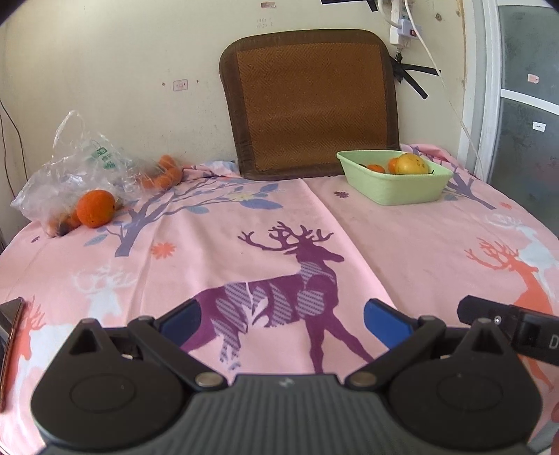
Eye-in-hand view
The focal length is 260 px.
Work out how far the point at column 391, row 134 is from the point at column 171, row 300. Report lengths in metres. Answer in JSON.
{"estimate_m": 0.590}

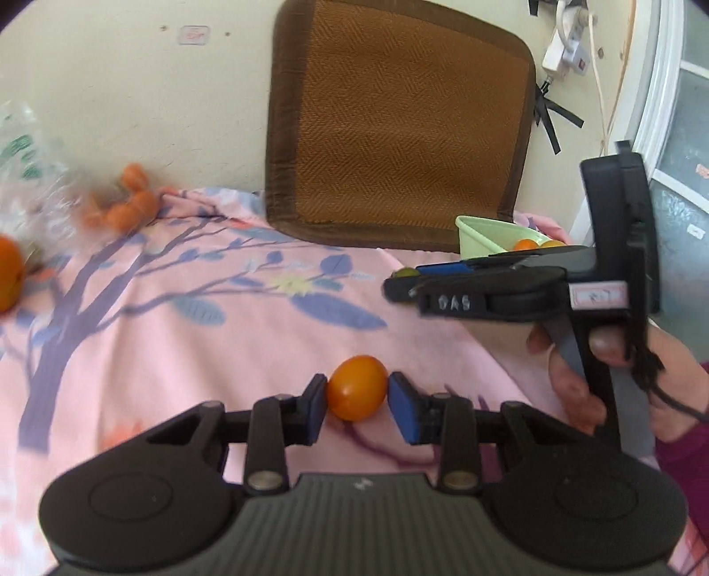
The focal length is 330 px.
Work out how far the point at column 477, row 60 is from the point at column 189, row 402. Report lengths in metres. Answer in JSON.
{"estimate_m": 0.484}

